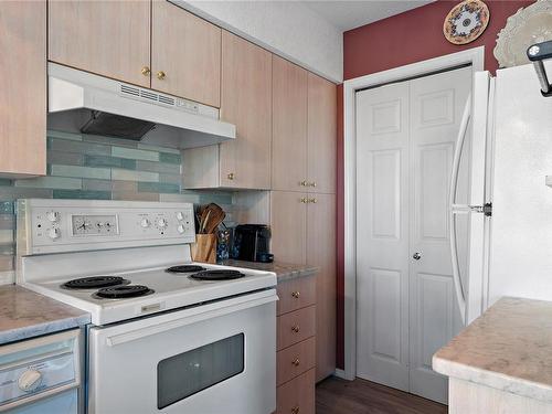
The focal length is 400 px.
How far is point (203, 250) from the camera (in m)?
2.129
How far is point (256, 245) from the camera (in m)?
2.258
